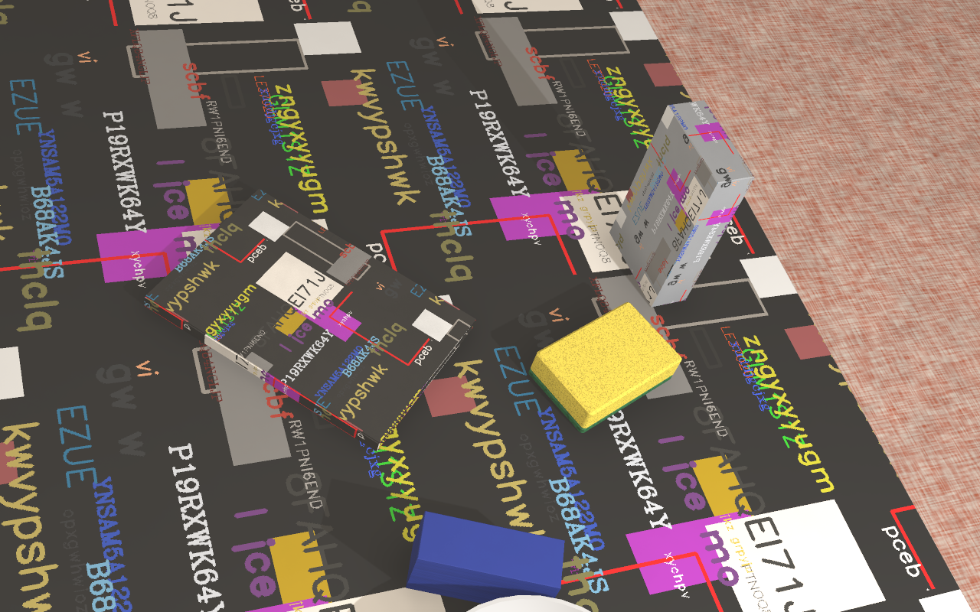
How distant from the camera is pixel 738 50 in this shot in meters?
2.443

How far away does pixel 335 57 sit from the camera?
1.239m

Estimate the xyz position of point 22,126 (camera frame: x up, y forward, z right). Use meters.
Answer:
(0.157, 1.097, -0.409)

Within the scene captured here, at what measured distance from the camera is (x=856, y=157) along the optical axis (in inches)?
91.64

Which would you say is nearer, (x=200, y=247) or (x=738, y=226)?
(x=200, y=247)

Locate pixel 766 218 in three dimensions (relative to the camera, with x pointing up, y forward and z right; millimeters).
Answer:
(152, 2174, 480)

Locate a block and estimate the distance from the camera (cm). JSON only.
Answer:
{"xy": [482, 561], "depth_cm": 88.7}

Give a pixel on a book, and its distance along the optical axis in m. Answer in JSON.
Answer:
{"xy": [312, 317], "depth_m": 1.028}

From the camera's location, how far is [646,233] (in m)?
1.117

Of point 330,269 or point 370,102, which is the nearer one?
point 330,269

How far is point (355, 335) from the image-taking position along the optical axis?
102.6 cm

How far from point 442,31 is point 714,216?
1.330ft

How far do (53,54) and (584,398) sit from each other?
1.924 feet

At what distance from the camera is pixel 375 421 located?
0.980m

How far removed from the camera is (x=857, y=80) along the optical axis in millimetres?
2471

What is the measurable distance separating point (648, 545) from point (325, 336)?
1.008 ft

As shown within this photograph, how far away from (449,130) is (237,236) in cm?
25.6

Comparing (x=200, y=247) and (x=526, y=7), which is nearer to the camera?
(x=200, y=247)

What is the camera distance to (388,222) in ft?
3.690
